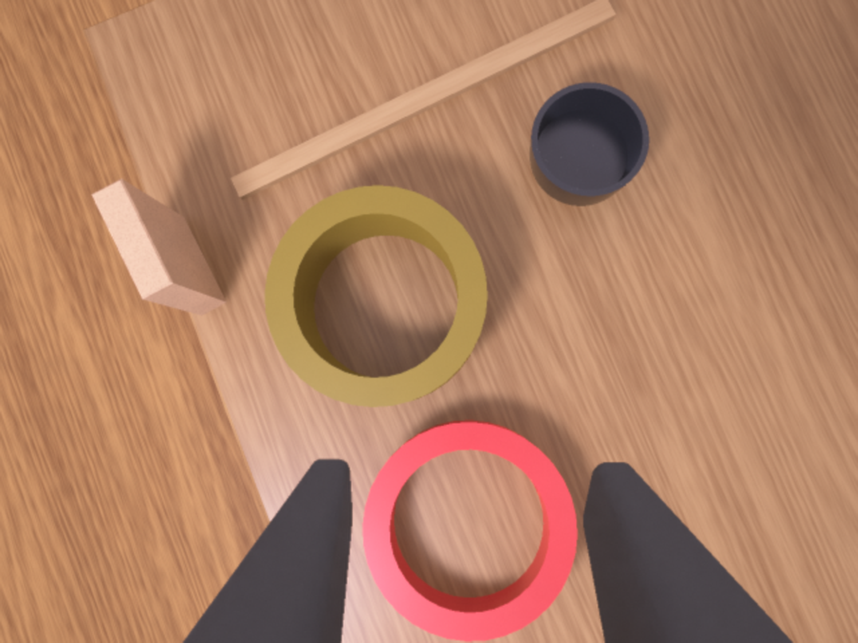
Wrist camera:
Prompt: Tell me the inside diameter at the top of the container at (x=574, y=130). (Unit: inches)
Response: 2.0

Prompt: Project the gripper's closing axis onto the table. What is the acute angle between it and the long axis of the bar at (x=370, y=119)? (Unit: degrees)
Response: 27

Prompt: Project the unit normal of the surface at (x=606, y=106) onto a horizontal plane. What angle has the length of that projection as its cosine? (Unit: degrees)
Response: 5

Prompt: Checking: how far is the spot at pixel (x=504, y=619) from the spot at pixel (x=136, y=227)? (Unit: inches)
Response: 9.6

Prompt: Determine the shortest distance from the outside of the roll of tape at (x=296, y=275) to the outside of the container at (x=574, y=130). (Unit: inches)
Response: 2.0

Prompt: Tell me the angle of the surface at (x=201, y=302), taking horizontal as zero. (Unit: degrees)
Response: 90

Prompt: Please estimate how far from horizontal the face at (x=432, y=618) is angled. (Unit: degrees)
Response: 0

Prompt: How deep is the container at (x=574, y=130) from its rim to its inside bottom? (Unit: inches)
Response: 0.9

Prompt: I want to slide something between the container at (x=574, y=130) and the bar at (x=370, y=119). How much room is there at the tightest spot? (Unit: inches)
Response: 1.3

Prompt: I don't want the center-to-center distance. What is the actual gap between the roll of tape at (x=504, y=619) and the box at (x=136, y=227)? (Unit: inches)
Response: 4.7

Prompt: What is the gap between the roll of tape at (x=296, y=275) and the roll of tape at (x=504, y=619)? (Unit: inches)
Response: 0.6

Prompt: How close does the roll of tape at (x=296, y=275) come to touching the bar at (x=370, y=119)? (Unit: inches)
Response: 1.4

